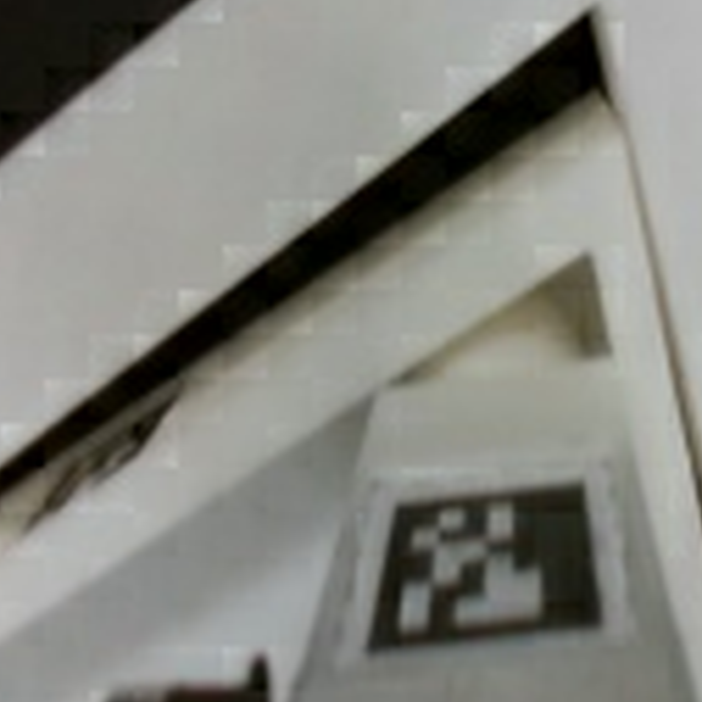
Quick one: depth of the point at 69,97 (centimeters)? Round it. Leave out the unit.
14
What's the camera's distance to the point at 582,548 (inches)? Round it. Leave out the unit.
3
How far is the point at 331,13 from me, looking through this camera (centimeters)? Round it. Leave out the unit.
11
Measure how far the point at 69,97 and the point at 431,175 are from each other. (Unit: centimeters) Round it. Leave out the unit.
6
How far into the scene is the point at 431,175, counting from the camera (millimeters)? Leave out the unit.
133
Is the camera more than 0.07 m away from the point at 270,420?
yes
